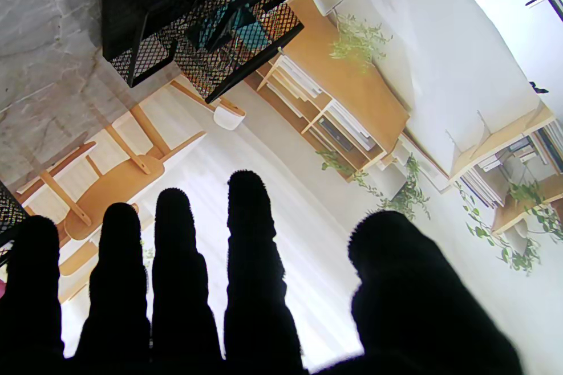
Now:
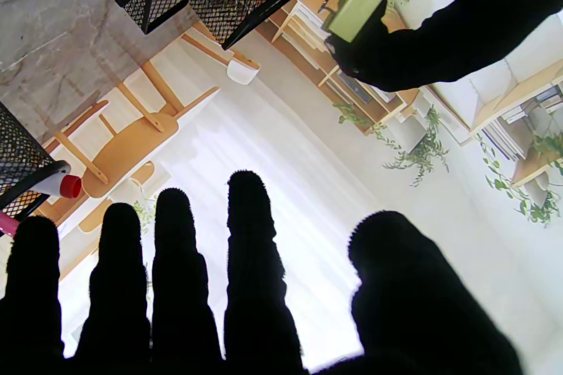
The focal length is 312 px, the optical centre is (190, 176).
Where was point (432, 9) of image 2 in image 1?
[407, 64]
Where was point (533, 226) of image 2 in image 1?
[516, 274]
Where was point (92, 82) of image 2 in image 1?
[79, 125]
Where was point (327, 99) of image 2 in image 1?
[310, 146]
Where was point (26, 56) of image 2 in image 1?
[11, 105]
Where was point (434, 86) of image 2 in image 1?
[413, 135]
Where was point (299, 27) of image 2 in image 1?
[282, 77]
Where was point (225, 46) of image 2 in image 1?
[208, 100]
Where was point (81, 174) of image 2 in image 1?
[63, 215]
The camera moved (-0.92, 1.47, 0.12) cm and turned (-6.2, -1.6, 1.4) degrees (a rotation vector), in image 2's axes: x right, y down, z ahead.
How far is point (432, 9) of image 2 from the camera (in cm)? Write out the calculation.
Match in image 1: (407, 64)
Lens distortion: small
Corrected for the turn = (407, 64) rotated by (6.2, 1.6, -1.4) degrees = (428, 15)
Disparity in y = 15 - 9 = 6 px, too small to triangulate
Depth by eye ~ 62.0 cm
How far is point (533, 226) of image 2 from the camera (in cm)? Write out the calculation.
Match in image 1: (516, 274)
Lens distortion: too large to triangulate
Depth by eye ~ 59.7 cm
